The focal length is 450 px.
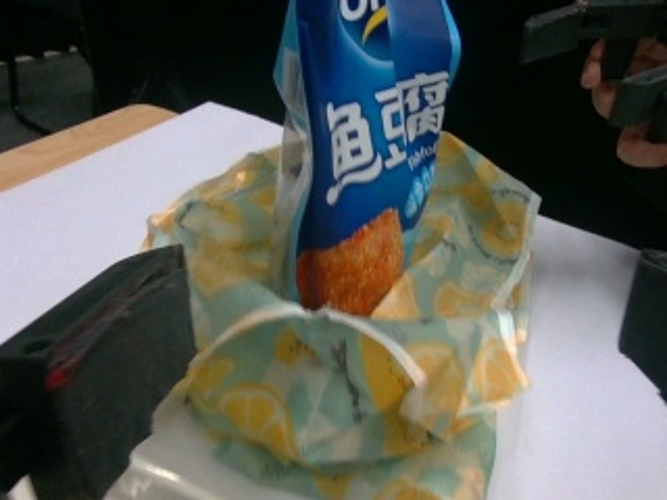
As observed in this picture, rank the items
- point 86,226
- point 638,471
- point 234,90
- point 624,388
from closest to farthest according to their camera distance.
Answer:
1. point 638,471
2. point 624,388
3. point 86,226
4. point 234,90

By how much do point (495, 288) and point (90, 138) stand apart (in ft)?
1.422

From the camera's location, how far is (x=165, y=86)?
1.361 meters

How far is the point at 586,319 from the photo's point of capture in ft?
1.085

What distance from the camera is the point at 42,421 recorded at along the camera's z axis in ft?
0.194

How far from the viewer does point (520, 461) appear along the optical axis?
237 millimetres

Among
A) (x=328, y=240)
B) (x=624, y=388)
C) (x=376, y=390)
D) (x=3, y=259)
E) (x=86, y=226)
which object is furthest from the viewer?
(x=86, y=226)

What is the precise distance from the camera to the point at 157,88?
1.354 meters

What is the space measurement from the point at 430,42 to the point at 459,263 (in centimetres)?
13.1

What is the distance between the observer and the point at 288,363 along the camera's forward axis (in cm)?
18.1

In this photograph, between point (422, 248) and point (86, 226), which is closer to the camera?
point (422, 248)

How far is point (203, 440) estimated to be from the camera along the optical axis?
22.3 cm

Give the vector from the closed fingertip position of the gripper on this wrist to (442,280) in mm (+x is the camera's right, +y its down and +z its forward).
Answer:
(46, 11, 146)

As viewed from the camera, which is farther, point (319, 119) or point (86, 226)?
point (86, 226)

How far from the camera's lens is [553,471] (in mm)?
235

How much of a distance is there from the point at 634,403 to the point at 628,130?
0.181 metres

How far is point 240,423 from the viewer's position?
0.189 metres

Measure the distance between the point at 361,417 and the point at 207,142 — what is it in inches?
14.70

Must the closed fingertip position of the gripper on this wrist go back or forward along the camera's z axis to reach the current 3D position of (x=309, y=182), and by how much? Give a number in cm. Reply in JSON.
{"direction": "forward", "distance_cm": 6.6}

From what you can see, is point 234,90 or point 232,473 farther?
point 234,90

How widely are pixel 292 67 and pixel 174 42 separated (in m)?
1.330

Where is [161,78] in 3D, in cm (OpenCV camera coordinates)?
(-49.6, -50.0, 133.8)

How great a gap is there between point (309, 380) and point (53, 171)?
0.337 m

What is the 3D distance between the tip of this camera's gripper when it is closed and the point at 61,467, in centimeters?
7.7

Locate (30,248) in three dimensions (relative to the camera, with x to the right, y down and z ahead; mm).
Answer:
(-206, -1, 320)

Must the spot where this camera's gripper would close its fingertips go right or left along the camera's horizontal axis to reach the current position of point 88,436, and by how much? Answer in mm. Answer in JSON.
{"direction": "left", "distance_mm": 52}

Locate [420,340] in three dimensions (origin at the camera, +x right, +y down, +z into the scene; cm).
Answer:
(3.1, 3.3, 16.1)
